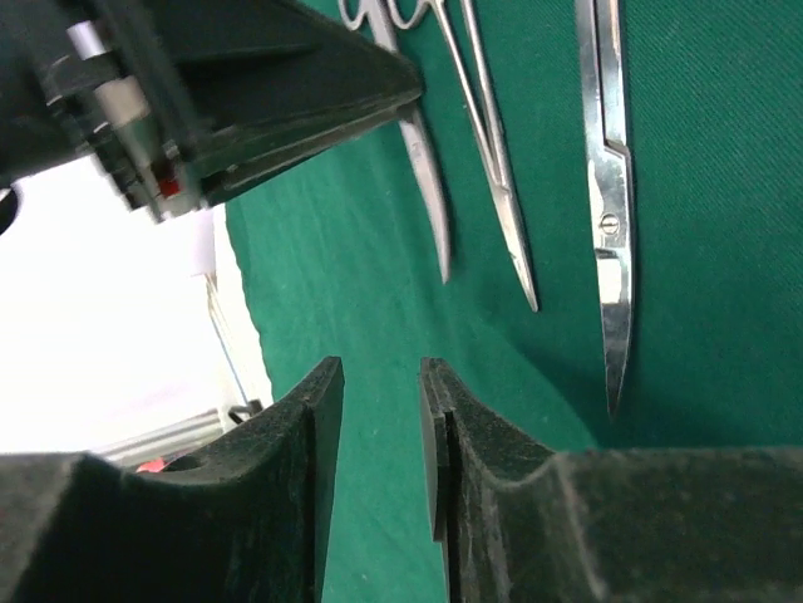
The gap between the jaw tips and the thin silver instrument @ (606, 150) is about 3.3in.
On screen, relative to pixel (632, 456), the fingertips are higher.
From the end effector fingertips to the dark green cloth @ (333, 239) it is 5.0in.
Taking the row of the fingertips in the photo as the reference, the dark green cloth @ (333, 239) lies above it.
